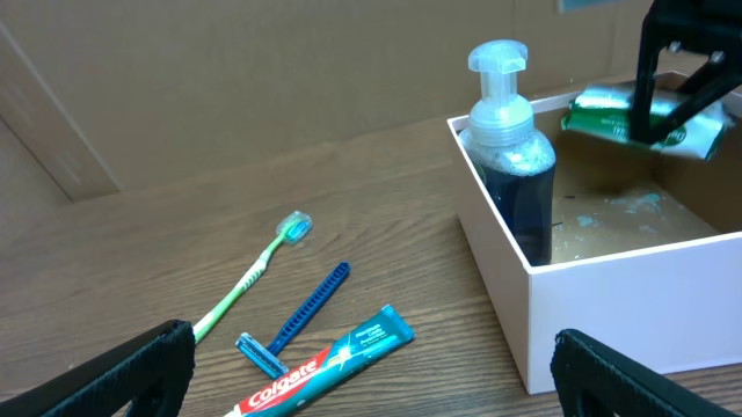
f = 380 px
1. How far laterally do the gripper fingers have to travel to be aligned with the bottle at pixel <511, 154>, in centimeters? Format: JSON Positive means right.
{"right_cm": 9.2}
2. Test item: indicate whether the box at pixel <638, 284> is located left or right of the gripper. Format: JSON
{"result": "right"}
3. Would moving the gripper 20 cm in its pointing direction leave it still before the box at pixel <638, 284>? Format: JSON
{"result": false}
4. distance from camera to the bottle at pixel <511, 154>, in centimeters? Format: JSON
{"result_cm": 24.6}
